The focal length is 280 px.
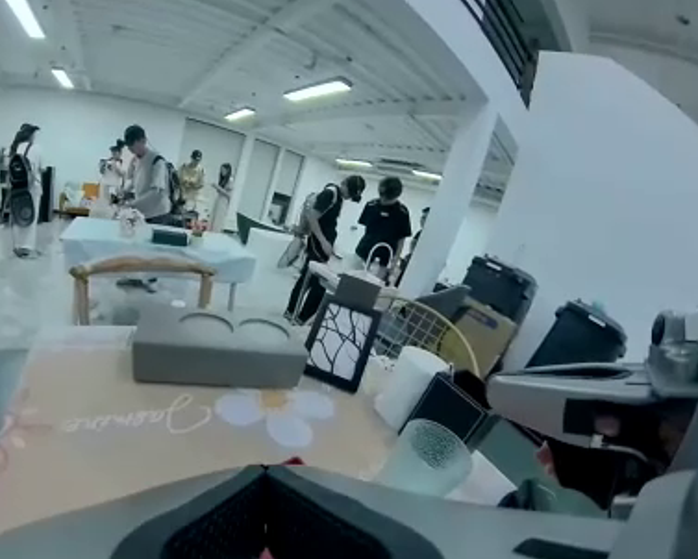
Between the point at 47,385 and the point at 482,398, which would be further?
the point at 482,398

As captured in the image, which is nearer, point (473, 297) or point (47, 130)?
point (473, 297)

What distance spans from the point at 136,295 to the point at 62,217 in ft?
11.610

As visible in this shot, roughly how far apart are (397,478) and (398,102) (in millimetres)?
4365

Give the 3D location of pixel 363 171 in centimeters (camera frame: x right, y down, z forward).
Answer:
(36.9, -228.7, 604.9)

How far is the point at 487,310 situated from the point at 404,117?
295.7cm

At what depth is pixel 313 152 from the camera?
18.817ft

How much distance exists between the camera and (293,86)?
379.7cm

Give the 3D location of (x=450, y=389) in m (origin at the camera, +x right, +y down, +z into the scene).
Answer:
(0.136, 0.135, 0.348)

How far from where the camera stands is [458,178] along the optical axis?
8.458 ft

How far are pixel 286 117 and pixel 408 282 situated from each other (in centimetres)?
422.6

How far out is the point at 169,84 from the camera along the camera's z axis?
12.064ft

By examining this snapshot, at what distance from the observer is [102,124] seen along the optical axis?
3518 mm

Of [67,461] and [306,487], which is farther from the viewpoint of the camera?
[67,461]

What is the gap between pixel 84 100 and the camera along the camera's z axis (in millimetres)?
3176

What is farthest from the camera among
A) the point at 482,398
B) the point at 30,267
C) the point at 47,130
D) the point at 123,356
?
the point at 47,130

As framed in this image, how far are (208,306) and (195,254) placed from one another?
3.492 ft

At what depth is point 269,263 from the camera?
13.421ft

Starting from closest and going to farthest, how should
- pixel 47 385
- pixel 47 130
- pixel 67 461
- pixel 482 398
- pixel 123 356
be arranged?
pixel 67 461 → pixel 47 385 → pixel 123 356 → pixel 482 398 → pixel 47 130

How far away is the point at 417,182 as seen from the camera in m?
5.641

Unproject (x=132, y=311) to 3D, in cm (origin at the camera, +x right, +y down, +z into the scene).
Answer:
(-172.7, 20.8, 179.8)

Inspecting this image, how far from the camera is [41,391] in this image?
0.171 m

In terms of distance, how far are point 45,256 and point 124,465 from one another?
12.412ft
